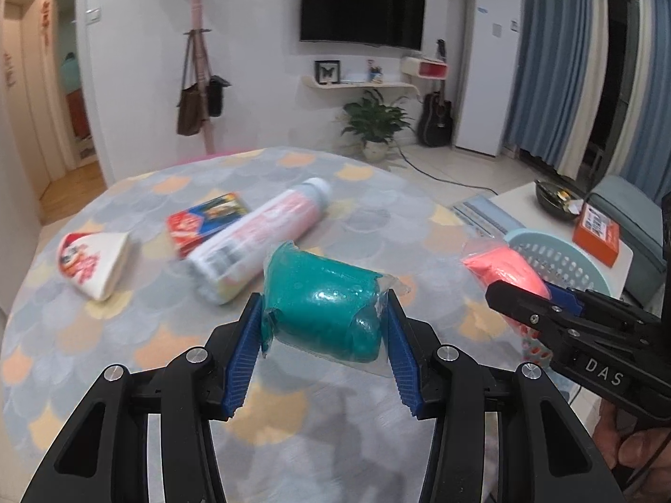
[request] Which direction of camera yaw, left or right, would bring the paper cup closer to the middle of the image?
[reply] Left.
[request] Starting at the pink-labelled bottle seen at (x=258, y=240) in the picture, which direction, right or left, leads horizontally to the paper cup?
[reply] Left.
